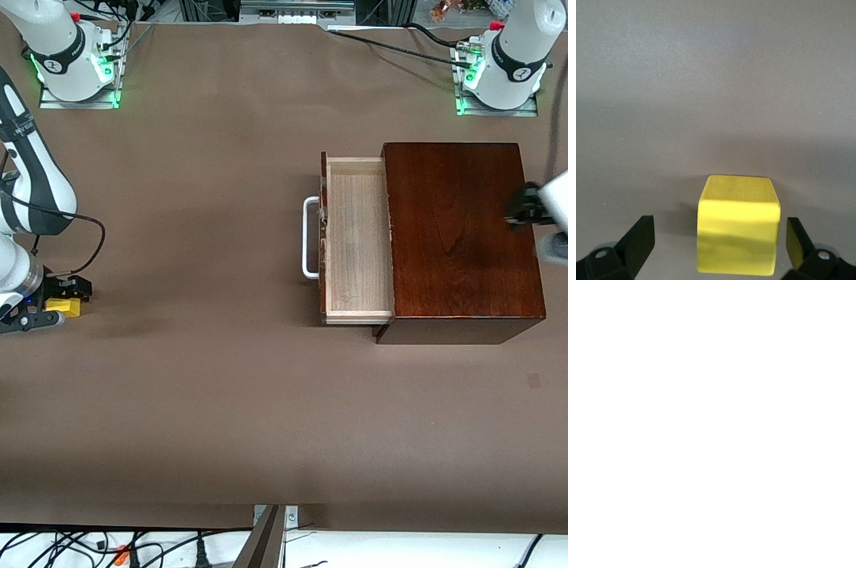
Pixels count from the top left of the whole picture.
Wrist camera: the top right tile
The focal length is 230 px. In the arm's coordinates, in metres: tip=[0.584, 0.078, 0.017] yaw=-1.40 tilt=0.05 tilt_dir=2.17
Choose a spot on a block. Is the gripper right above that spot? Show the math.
Block: at (737, 234)
Going straight down, the gripper lands at: (722, 223)
Offset right in the picture ≈ 0.012 m
Offset up in the picture ≈ 0.007 m (measured parallel to the ground, though from here the point appears below the landing spot)
Picture right, in the arm's axes = (cos(yaw), sin(yaw)) = (cos(-1.40), sin(-1.40)) = (0.170, -0.985)
Picture up, in the arm's axes = (-sin(yaw), cos(yaw)) = (0.985, 0.170)
Move = offset right * picture right + offset up * picture up = 0.012 * (0.170, -0.985) + 0.007 * (0.985, 0.170) = (0.009, -0.011) m
Goal = tip + move = (0.584, 0.078) + (0.009, -0.011) = (0.593, 0.067) m
Length of the move = sqrt(0.009^2 + (-0.011)^2) = 0.014 m
Lined up (within 0.02 m)? 0.014 < 0.02, so yes
